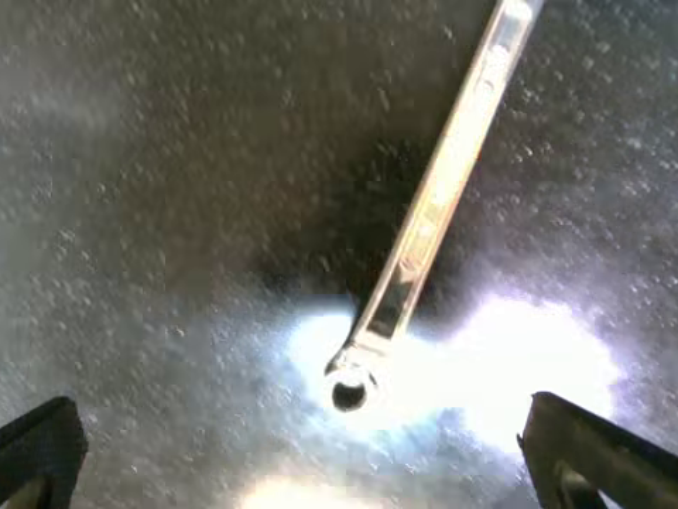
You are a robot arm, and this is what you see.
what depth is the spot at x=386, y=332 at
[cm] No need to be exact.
Around 16 centimeters.
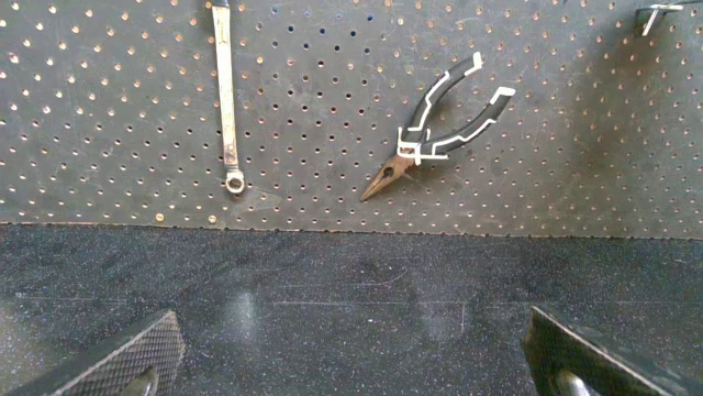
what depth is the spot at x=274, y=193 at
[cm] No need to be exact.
Around 36 centimeters.
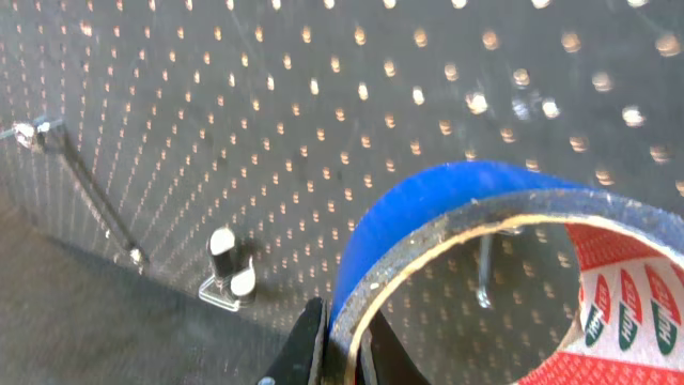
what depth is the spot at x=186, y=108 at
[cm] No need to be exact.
Around 23 centimeters.
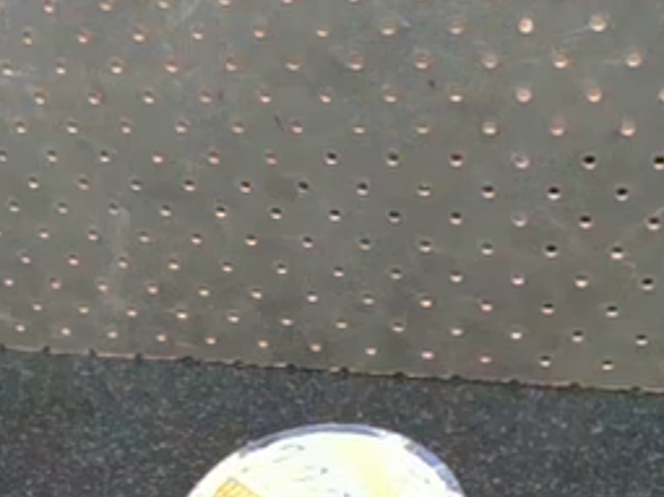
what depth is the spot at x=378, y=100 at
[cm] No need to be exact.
Around 34 centimeters.
